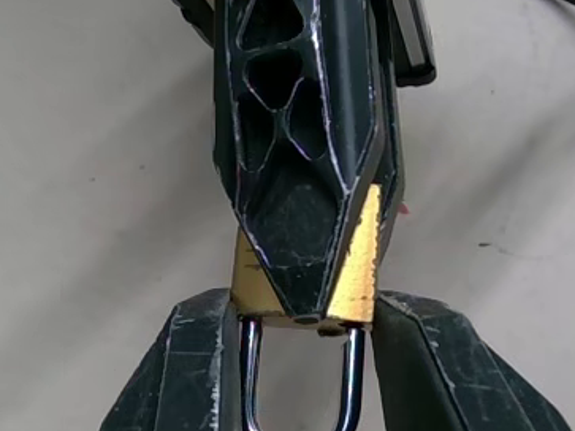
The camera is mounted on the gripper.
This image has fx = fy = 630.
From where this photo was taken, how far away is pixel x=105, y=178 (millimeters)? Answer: around 191 millimeters
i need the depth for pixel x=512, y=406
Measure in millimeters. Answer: around 68 millimeters
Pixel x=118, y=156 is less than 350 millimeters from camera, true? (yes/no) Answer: yes
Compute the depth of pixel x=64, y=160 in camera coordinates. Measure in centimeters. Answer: around 19.2 centimeters
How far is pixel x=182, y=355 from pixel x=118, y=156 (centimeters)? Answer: around 13.2 centimeters
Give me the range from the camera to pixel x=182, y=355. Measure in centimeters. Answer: around 7.4 centimeters
